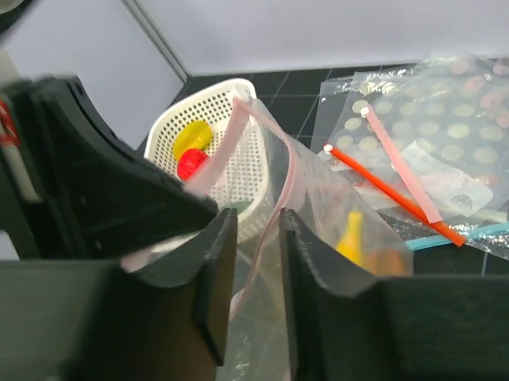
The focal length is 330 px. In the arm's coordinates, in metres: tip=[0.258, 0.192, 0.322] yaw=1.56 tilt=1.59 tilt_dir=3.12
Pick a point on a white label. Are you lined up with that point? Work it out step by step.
White label: at (462, 194)
Spot straight below the gripper: (378, 361)
Gap right in the image ≈ 0.147 m
Gap up in the image ≈ 0.176 m
Image right, in the arm's axes = (cos(yaw), sin(yaw)) = (cos(1.56), sin(1.56)) = (0.011, 1.000)
Image up, in the arm's axes = (-sin(yaw), cos(yaw)) = (-1.000, 0.011)
Move = gap right × image right + gap up × image up = 0.147 × (0.011, 1.000) + 0.176 × (-1.000, 0.011) = (-0.174, 0.149) m
Target = tip + move = (0.258, 0.192) + (-0.174, 0.149) = (0.084, 0.341) m
Length of the move = √((-0.174)² + 0.149²) = 0.229 m
Lined up (within 0.02 m)? 0.229 ≥ 0.02, so no
